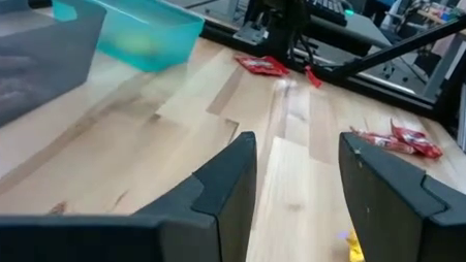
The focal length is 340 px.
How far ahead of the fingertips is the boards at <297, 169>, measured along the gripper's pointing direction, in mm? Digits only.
201

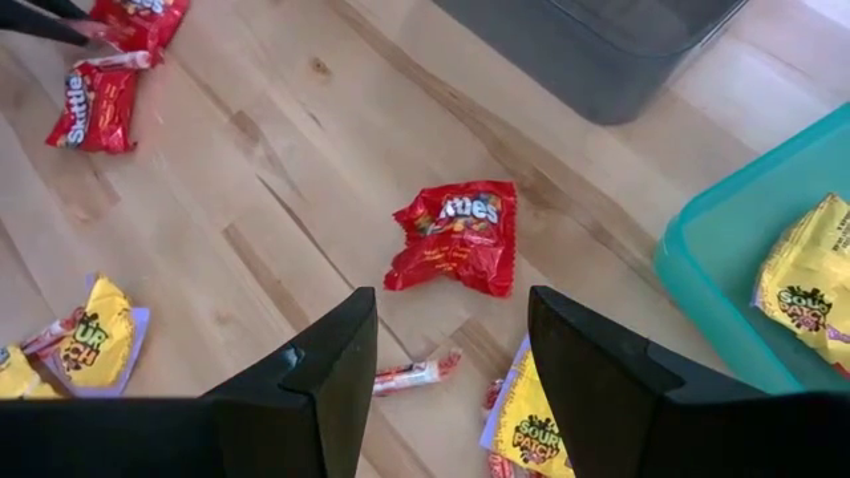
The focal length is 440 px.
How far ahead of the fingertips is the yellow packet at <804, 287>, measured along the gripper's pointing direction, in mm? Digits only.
86

